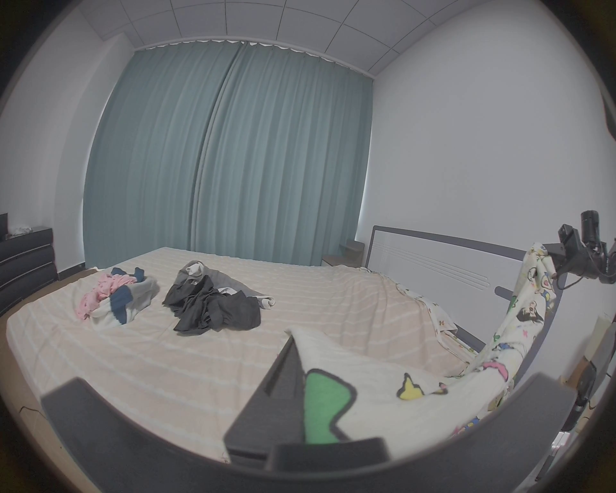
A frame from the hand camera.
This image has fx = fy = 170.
How far is the point at [310, 268] from where the picture was taken?
A: 561 centimetres
B: 71 centimetres
C: 141 centimetres
D: 281 centimetres
C
Of the two, the point at [406, 265] and the point at [156, 213], which one is farther back?
A: the point at [156, 213]
B: the point at [406, 265]
A
Which lies at a shorter distance from the camera: the point at [423, 185] or the point at [308, 138]?
A: the point at [308, 138]
B: the point at [423, 185]
B
From the point at [406, 265], how far is the point at [308, 138]?
A: 149 centimetres
B: 223 centimetres
C: 66 centimetres
D: 99 centimetres
A
